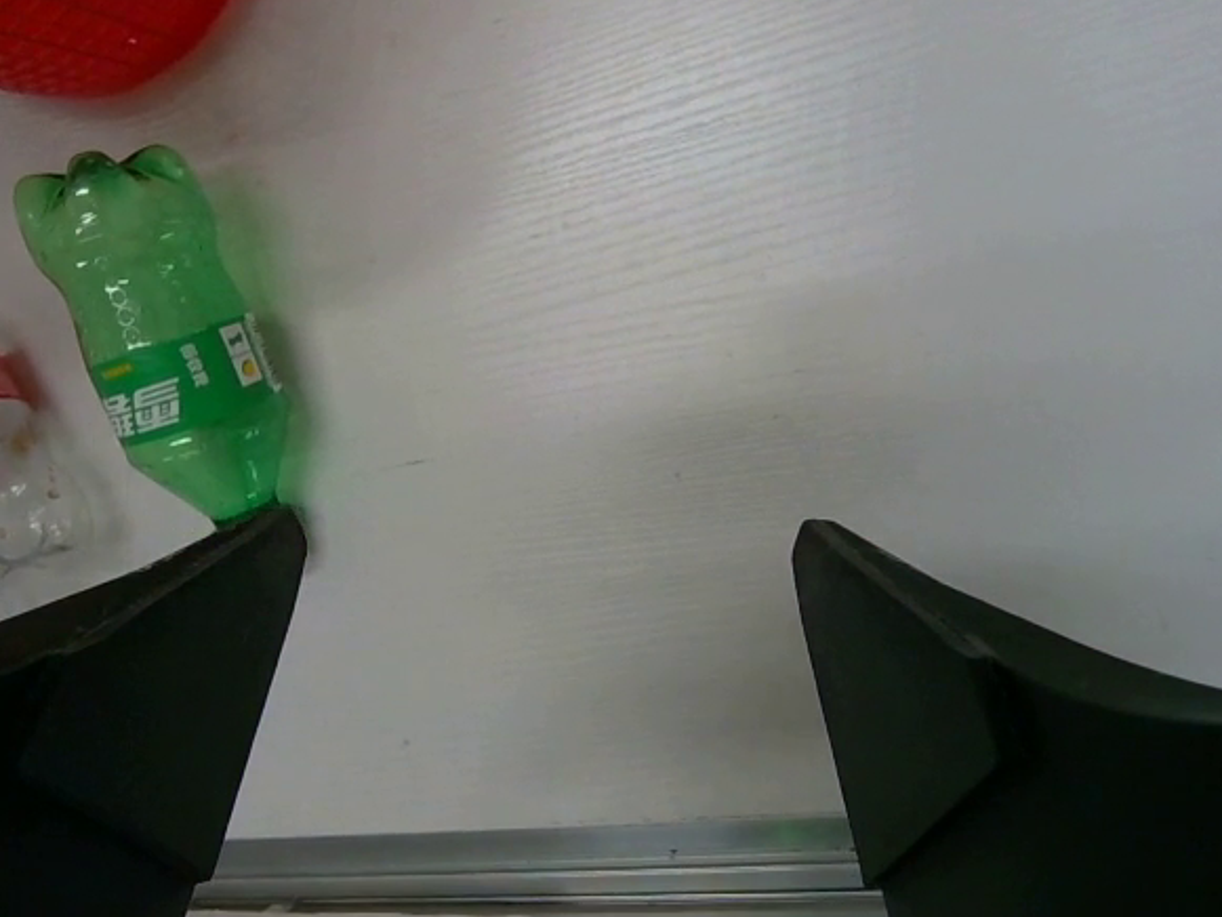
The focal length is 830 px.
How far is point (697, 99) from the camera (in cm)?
28.3
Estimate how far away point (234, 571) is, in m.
0.120
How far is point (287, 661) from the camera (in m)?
0.356
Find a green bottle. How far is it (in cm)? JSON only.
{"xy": [120, 236], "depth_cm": 28.1}
